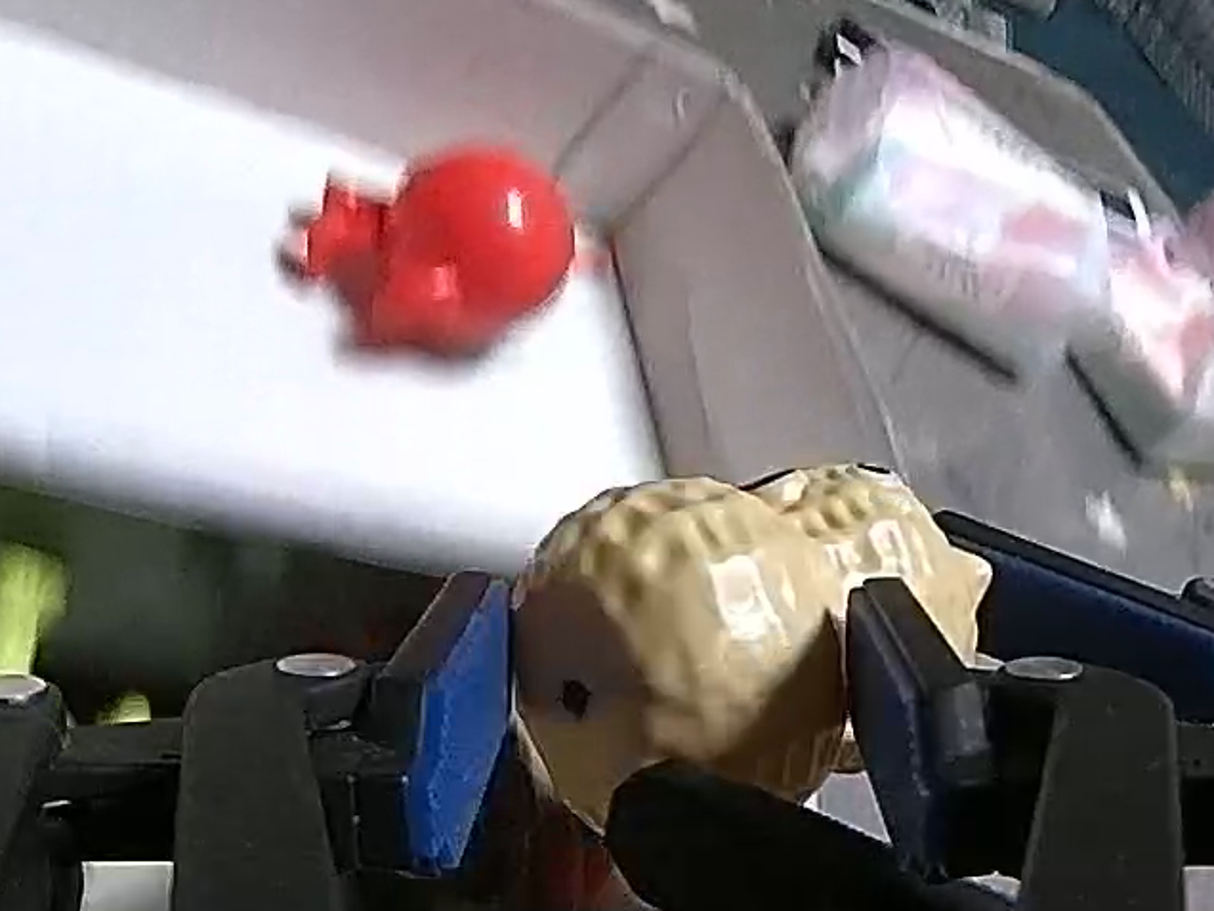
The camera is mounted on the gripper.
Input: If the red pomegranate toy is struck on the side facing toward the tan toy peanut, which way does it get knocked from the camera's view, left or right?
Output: left
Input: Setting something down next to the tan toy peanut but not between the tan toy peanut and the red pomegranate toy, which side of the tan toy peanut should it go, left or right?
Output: right
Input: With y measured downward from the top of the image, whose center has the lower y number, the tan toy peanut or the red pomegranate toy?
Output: the red pomegranate toy
